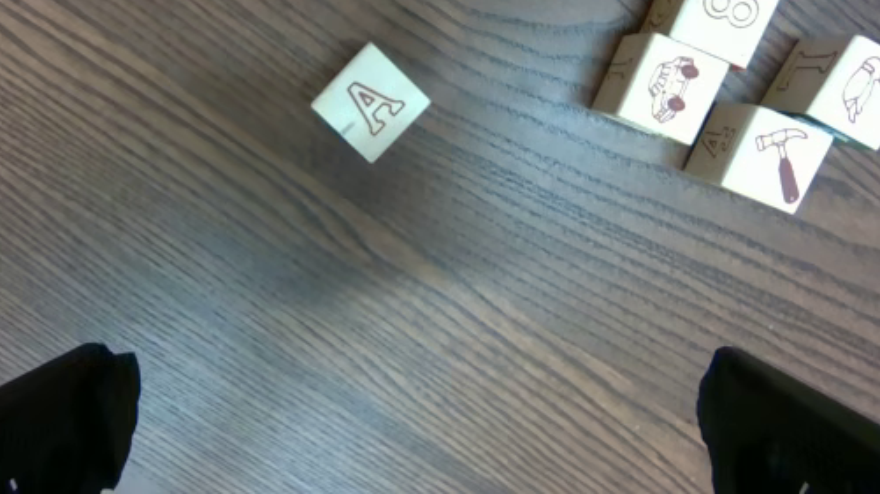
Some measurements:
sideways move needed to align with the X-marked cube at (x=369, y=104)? left by 9mm
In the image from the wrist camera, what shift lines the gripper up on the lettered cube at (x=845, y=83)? right by 154mm; up by 17mm
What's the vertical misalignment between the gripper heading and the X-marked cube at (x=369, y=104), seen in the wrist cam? up by 10mm
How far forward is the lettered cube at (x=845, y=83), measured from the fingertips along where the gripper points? 118mm
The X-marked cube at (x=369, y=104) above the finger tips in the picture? yes
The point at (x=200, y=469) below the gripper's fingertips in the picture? yes
